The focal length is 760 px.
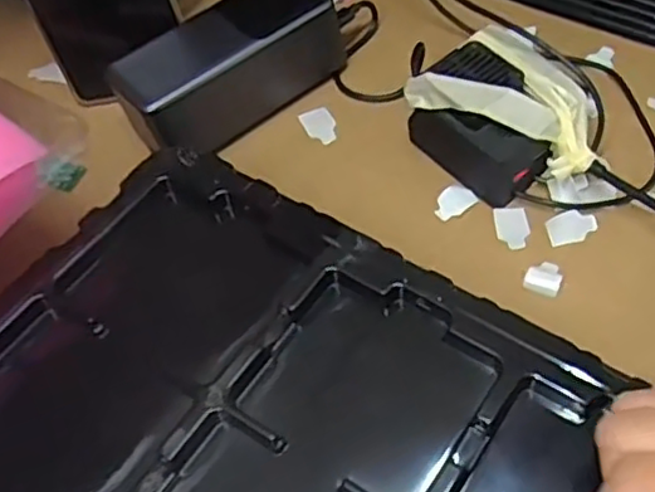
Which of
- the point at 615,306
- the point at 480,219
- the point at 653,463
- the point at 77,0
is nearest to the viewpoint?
the point at 653,463

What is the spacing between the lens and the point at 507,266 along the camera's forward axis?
1.308 ft

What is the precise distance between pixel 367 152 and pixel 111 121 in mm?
157

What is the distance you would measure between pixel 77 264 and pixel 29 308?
0.094 ft

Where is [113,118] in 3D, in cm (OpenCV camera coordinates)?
(-12.6, -7.6, 48.9)

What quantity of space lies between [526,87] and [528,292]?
0.111m

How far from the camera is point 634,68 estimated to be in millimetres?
455

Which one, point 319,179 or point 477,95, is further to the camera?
point 319,179

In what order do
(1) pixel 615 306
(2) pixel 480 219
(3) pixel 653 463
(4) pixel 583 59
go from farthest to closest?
(4) pixel 583 59 → (2) pixel 480 219 → (1) pixel 615 306 → (3) pixel 653 463

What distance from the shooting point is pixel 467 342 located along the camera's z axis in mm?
340

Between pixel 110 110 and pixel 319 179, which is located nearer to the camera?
pixel 319 179

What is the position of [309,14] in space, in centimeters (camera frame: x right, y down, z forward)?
(-0.9, -13.3, 45.2)

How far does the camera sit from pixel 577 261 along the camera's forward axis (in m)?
0.390

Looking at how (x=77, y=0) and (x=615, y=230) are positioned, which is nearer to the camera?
(x=615, y=230)

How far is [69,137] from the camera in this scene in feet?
1.589

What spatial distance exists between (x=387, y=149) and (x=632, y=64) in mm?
164

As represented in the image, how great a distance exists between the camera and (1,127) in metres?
0.383

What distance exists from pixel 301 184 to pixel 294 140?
0.035 m

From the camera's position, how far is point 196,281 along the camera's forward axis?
403mm

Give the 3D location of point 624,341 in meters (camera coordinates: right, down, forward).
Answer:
(0.149, 0.048, 0.363)

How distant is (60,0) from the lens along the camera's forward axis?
0.520 meters

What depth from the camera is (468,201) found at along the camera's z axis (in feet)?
1.392

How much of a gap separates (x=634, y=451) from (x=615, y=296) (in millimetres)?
134
